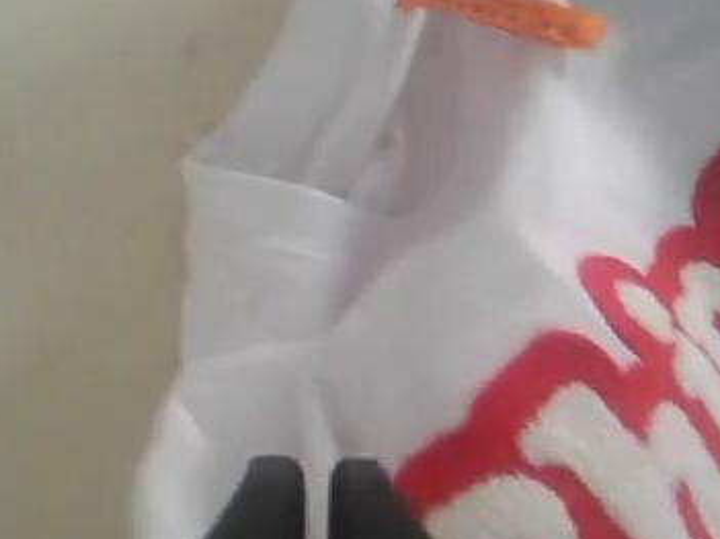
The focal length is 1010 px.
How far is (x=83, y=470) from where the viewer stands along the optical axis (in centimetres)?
24.8

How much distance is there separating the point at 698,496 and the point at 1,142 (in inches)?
8.24

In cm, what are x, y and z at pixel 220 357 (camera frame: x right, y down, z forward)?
(-3.6, 2.3, 25.6)

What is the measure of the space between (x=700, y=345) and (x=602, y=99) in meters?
0.077

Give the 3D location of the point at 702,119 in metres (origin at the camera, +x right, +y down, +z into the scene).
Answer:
(0.100, -0.044, 0.301)

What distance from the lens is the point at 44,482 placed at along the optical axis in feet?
0.806

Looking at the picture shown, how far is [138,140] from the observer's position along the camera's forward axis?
29.1 cm

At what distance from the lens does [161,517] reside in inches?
9.40

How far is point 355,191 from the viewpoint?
0.280 metres

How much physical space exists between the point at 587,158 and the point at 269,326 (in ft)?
0.331

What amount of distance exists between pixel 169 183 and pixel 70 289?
1.63 inches

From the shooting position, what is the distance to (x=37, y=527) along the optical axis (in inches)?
9.49

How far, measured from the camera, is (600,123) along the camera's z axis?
0.293m

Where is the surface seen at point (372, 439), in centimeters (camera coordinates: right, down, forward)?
(0.3, 3.9, 23.1)

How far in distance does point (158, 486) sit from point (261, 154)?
0.319 ft

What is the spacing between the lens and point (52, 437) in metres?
0.251

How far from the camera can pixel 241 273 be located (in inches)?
10.53

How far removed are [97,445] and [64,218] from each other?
2.61 inches
